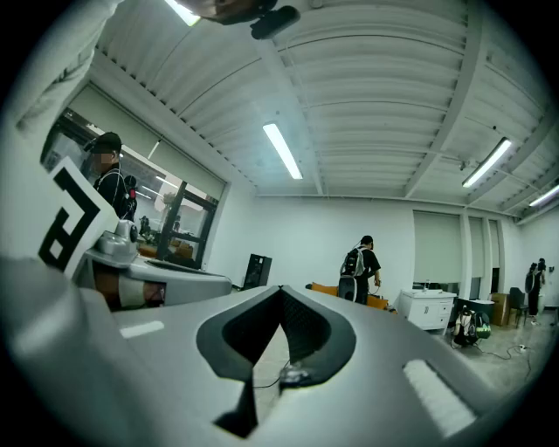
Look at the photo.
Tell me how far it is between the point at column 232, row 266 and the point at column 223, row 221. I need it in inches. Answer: ~47.0 inches
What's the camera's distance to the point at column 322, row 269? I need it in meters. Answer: ~2.559 meters
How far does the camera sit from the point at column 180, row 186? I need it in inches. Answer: ~84.2 inches
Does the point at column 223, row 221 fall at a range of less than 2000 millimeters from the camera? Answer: no
